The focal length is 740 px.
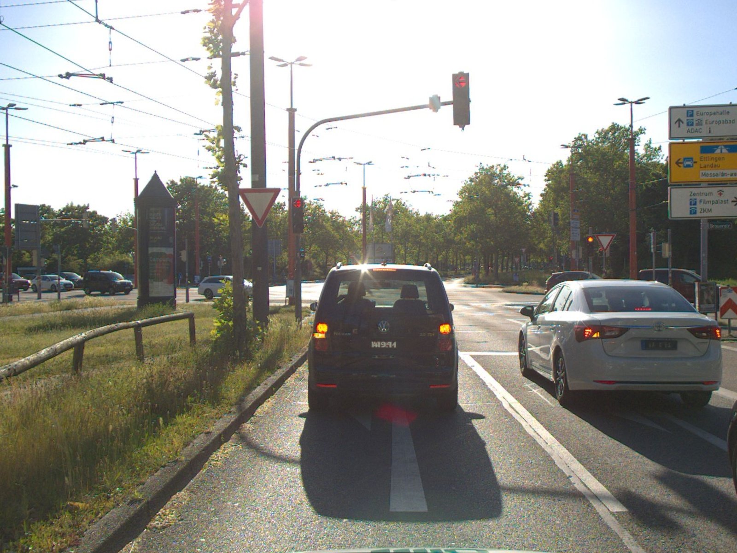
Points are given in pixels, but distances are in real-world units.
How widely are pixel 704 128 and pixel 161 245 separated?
66.7 feet

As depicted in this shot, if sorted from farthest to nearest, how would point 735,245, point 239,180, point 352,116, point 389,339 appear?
point 735,245 > point 352,116 > point 239,180 > point 389,339

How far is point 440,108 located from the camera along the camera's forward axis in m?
17.0

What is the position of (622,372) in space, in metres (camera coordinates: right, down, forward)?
(2.76, 0.99, 8.02)

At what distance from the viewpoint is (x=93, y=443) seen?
19.6 feet

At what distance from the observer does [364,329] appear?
313 inches

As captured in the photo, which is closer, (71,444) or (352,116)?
(71,444)

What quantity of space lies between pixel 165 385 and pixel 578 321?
4648 millimetres

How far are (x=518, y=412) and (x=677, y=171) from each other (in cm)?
1652

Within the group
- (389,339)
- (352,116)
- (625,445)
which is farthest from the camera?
(352,116)

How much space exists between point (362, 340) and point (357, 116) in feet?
35.7

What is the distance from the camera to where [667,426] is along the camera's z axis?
757 centimetres

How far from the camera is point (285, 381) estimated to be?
1051 cm

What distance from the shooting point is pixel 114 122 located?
21.9 meters

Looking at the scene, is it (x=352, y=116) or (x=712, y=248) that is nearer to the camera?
(x=352, y=116)

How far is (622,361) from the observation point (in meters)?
8.03

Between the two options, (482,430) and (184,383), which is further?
(184,383)

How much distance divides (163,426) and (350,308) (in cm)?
347

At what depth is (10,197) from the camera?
5094 centimetres

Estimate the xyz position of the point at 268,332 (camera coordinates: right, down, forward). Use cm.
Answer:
(-182, 98, 1365)

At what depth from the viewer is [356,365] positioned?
7.99 m

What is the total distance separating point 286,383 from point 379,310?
5.69ft

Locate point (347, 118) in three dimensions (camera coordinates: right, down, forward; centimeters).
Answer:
(-50, -358, 1775)
